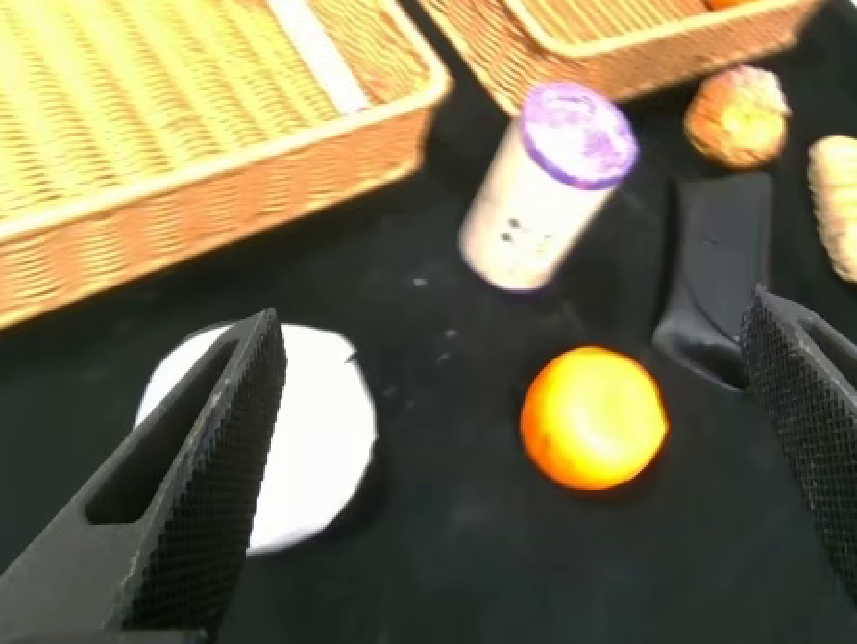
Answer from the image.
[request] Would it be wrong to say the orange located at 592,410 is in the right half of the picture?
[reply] no
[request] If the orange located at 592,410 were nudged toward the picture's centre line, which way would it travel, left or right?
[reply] left
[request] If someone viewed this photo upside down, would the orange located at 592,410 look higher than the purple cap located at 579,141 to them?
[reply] yes
